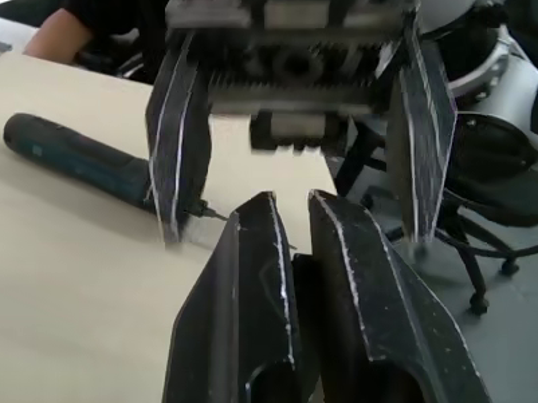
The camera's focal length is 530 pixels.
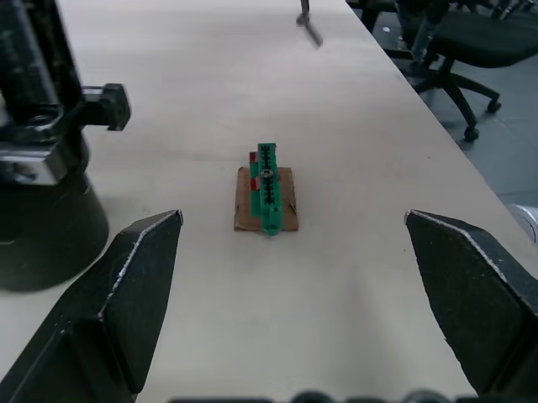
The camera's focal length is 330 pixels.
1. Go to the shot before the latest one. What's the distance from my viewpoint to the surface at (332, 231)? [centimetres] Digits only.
8
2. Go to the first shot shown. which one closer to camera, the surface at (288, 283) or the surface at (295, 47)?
surface at (288, 283)
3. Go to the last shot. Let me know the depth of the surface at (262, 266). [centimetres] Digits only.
12
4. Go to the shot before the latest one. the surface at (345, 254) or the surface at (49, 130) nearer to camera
surface at (345, 254)
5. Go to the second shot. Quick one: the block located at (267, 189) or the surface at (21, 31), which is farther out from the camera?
block located at (267, 189)
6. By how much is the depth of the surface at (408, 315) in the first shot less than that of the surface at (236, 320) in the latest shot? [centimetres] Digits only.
4
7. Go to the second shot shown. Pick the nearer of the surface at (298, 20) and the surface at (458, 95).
surface at (298, 20)
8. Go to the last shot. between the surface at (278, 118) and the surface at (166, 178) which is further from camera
surface at (278, 118)
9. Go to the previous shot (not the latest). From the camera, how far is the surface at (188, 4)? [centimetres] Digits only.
16
